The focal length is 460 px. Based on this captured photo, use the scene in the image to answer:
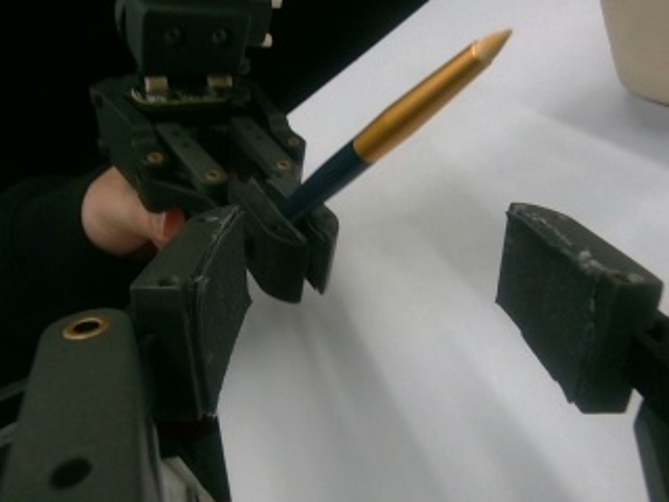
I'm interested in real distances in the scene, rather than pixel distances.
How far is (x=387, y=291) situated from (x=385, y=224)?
0.055 metres

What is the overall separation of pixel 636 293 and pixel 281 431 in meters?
0.200

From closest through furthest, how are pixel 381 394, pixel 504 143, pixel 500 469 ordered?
1. pixel 500 469
2. pixel 381 394
3. pixel 504 143

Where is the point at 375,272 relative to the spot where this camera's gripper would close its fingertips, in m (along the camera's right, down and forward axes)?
(0.014, 0.007, 0.157)

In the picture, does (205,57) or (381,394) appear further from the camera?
(381,394)

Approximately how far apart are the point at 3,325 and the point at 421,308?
0.275 metres

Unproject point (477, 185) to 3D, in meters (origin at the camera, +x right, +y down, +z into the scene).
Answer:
(0.085, -0.039, 0.269)

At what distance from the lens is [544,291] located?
0.086 meters

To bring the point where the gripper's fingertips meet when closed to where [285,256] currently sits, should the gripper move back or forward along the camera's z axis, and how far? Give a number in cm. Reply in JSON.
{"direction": "forward", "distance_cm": 1.9}

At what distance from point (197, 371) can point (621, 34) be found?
24.3 centimetres

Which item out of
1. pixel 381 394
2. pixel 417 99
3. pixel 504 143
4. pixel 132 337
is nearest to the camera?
pixel 132 337

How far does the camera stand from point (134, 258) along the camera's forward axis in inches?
10.53

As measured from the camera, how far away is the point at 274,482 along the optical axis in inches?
8.54

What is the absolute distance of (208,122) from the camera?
0.195 m

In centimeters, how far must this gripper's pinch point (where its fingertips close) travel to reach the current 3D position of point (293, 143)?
9.7

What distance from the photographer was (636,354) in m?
0.071

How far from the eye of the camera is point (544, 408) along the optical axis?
0.170 m

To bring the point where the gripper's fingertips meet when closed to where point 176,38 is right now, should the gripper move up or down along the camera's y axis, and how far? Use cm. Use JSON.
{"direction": "up", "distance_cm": 9.2}

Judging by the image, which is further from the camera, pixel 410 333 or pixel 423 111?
pixel 410 333

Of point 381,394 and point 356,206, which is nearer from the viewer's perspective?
point 381,394

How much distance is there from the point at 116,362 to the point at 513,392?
162mm

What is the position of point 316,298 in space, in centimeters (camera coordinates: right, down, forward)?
(-1.1, 2.9, 28.5)

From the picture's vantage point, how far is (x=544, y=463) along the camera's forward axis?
0.159 metres

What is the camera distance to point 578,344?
7.7 cm

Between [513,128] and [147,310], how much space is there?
0.885ft

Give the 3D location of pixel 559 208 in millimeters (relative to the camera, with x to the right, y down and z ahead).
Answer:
(113, -21, 225)

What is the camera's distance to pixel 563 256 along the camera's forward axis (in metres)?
0.080
